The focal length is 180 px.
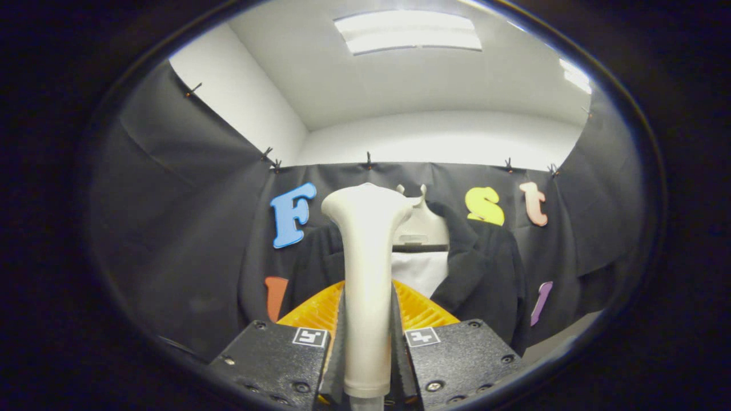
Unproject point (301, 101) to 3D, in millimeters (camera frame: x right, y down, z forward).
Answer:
(-736, -1301, 1519)

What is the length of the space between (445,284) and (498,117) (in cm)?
201.8

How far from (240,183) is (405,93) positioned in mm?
1644

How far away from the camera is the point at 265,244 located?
0.737 metres

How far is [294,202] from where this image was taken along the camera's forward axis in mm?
824

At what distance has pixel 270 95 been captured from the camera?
48.38 inches

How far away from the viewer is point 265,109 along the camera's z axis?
1.218m

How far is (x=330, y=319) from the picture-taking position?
84 millimetres

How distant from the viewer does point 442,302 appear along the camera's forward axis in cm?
18.1

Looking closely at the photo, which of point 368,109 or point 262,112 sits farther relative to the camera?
point 368,109

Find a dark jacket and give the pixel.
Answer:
[485,268]

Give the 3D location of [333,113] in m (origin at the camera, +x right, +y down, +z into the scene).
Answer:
(-0.413, -1.201, 1.738)

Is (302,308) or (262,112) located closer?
(302,308)

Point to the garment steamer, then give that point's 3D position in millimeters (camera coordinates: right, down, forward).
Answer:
[367, 274], at (-2, 51, 118)

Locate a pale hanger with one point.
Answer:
[421, 228]

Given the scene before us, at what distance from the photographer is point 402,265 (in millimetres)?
241

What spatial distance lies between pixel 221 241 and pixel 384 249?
772mm

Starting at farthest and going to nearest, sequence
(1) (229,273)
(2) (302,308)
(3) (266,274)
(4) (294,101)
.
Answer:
(4) (294,101), (3) (266,274), (1) (229,273), (2) (302,308)

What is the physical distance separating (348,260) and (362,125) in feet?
6.343

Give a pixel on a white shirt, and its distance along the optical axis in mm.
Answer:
[420,272], 231 mm

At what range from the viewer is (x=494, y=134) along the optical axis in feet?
3.963
